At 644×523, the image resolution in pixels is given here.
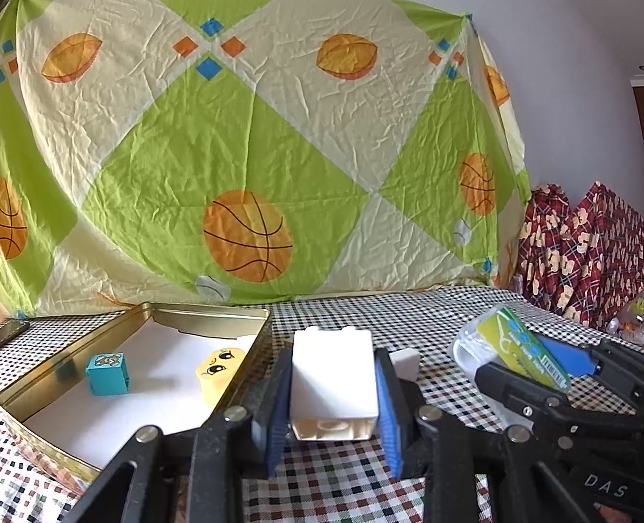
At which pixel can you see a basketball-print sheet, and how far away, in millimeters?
[244, 144], 461 millimeters

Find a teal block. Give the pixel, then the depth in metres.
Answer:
[108, 373], 0.215 metres

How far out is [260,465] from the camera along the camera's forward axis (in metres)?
0.063

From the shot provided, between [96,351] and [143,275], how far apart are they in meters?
0.222

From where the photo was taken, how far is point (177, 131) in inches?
16.41

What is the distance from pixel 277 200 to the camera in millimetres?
498

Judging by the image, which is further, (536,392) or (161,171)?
(161,171)

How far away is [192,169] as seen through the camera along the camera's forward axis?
1.435 ft

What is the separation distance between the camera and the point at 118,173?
0.392 meters

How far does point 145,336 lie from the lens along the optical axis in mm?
338

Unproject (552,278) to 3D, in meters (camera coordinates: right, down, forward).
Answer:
(0.676, 0.037, 0.679)

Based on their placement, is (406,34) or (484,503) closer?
(484,503)

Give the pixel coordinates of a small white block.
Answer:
(404,363)

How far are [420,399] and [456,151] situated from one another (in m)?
0.674

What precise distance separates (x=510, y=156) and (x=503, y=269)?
334 millimetres

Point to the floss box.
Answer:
(516, 346)

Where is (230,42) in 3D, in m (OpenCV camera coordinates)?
(-0.169, -0.402, 0.416)

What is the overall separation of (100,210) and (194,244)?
18.8 centimetres

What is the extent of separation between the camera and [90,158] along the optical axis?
1.198ft

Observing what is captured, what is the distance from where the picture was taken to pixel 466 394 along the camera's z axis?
10.05 inches

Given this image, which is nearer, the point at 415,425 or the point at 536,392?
the point at 415,425

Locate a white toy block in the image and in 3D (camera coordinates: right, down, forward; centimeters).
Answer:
[330,381], at (0.3, 4.3, 10.1)

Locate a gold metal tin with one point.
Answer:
[50, 373]
